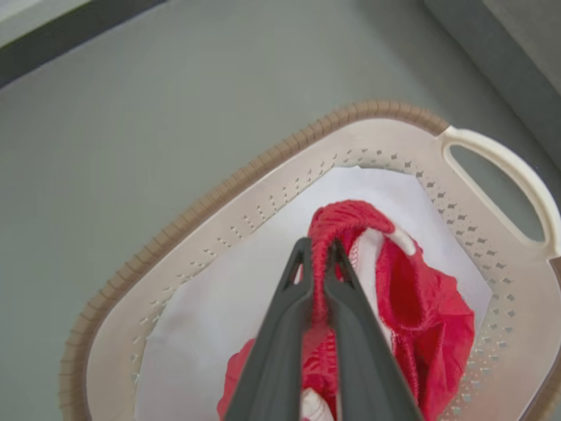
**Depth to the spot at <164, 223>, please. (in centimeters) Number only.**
32.3

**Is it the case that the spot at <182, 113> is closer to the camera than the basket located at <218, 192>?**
no

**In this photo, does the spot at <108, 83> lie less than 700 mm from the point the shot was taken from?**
yes

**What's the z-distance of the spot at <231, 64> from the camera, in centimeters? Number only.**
37.1

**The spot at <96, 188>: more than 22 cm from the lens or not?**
yes

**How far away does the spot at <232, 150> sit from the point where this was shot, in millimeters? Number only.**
343

